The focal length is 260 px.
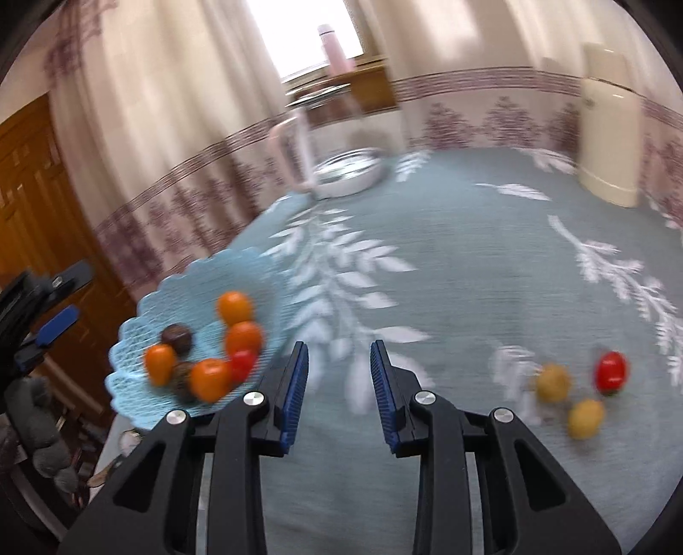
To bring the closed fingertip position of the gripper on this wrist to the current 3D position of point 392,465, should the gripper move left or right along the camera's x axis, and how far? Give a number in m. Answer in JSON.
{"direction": "right", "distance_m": 0.031}

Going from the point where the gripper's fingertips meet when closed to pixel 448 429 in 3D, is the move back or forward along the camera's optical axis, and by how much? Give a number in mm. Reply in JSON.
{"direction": "back", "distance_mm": 69}

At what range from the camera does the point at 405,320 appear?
0.212 metres

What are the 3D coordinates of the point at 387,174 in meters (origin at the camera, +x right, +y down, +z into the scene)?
(0.089, -0.197, 0.452)

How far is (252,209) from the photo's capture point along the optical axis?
776mm

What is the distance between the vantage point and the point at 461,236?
0.263m

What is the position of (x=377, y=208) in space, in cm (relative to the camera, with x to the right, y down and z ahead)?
(5.4, -10.3, 36.1)

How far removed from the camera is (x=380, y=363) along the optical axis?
0.101m

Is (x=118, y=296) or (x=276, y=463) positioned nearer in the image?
(x=276, y=463)

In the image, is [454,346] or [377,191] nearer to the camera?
[454,346]

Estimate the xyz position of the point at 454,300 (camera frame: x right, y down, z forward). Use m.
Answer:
(0.098, 0.016, 0.209)

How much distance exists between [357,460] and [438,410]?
0.102 meters

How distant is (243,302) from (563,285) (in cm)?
30.5

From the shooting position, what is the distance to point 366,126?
57.3 cm

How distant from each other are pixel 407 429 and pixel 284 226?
1.245 feet

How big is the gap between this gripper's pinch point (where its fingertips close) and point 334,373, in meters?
0.074

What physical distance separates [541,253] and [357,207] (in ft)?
0.860

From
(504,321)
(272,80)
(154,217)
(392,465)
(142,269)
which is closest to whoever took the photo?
(392,465)

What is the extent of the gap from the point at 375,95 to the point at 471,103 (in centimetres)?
22.4

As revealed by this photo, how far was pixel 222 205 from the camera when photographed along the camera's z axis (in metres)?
0.778

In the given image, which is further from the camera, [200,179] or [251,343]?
[200,179]

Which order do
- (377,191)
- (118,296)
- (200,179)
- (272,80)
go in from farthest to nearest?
(118,296) → (200,179) → (272,80) → (377,191)

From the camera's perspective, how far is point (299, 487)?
0.130 metres

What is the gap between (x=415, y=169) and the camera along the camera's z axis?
42.9cm

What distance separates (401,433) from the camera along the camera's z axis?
2.58 inches

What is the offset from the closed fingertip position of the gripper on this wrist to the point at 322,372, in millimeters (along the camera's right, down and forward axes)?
(-15, 36, 69)
